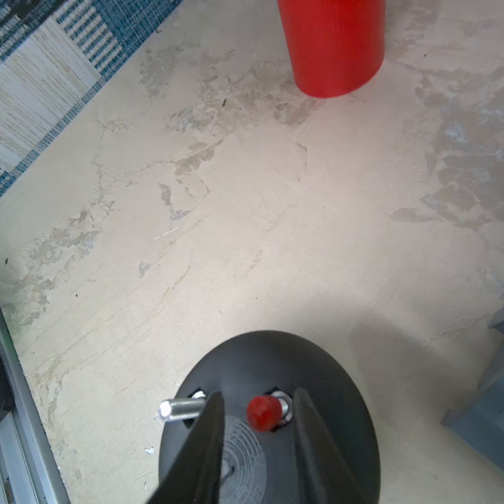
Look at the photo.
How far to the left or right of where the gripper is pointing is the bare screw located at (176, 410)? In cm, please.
Left 3.5 cm.
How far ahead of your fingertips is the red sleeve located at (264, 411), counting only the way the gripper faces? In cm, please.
0.9 cm.
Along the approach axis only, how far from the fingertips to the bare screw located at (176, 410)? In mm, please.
14 mm.
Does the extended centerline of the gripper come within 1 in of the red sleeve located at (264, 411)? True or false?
True.
